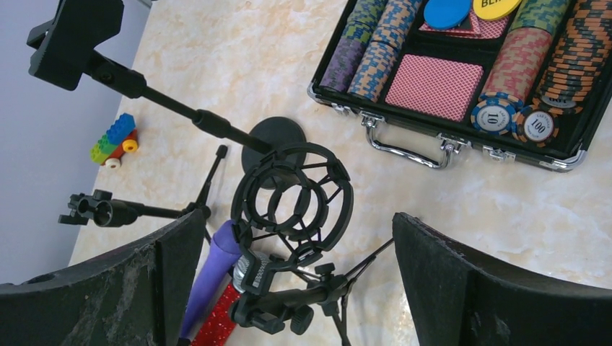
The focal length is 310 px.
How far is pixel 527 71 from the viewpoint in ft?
0.942

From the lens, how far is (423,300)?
0.361 feet

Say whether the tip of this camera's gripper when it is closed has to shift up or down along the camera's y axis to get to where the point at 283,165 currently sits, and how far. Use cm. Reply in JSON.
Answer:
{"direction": "up", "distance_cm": 2.8}

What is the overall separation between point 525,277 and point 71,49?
0.294 meters

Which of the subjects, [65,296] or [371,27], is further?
[371,27]

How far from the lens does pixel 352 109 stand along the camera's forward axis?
1.268ft

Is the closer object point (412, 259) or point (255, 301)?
point (412, 259)

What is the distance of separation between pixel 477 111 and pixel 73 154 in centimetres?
82.0

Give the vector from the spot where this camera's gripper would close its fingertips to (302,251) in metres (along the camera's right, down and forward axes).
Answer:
(0.001, 0.031, 0.060)

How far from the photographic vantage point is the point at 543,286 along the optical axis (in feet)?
0.215

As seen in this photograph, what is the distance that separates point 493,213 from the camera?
0.314m

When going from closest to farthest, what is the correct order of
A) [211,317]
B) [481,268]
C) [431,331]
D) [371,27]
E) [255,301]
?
[481,268], [431,331], [255,301], [371,27], [211,317]

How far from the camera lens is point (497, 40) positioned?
326 millimetres

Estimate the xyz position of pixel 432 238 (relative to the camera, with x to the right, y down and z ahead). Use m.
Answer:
(0.043, 0.022, 0.107)

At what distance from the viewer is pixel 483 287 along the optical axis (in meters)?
0.075

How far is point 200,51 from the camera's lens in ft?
2.039

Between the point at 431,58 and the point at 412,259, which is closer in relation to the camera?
the point at 412,259

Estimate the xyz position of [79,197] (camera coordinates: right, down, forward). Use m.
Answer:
(-0.251, 0.025, 0.342)

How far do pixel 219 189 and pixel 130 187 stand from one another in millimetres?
257

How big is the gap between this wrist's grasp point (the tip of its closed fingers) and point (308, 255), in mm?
64

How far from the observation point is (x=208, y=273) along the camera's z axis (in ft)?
1.389

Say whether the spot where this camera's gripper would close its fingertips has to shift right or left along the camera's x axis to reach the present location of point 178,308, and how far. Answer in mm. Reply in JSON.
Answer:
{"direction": "left", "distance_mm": 44}

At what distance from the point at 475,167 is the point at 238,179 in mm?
333

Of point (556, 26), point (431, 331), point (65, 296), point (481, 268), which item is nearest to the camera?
point (65, 296)

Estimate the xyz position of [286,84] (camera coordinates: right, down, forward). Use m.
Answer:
(-0.030, -0.142, 0.489)

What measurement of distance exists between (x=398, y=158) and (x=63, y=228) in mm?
779

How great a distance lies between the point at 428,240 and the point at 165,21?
80.6 centimetres
